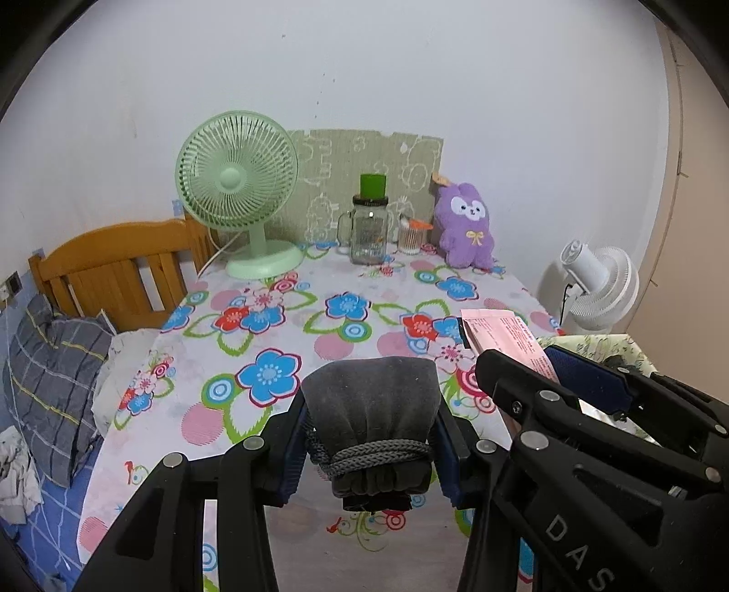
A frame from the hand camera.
Of the soft grey velvety drawstring pouch at pixel (369, 405) and point (339, 275), which is a longer way from the camera?
=> Point (339, 275) is the more distant one.
Can you tell if point (496, 264) is more than 40 in away from the camera?
=> No
Which one is deeper in the image, point (454, 520) or point (397, 426)?
=> That would be point (454, 520).
